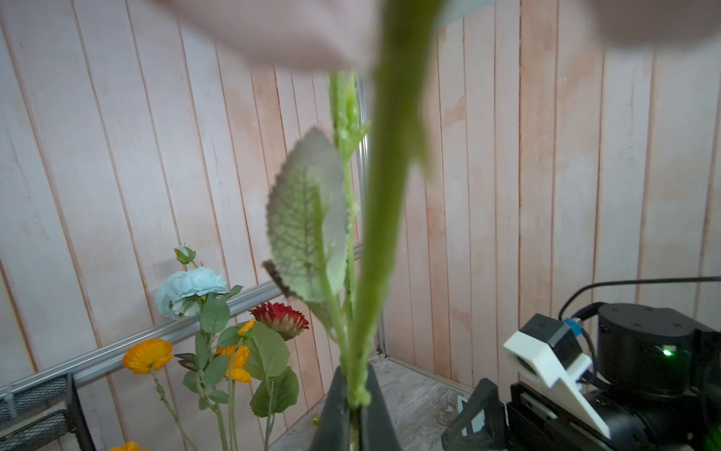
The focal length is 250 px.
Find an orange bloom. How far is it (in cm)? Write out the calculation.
Pixel: (148, 354)
Opposite edges: (142, 342), (153, 368)
Size in pixels = √((153 - 142)² + (368 - 342)²) = 28 px
Actual size ≈ 4.1 cm
Depth = focal length × actual size / size in pixels = 250 × 4.1 / 28 = 36.6 cm
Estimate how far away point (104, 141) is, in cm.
41.8
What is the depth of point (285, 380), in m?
0.38
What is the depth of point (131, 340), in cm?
43.3
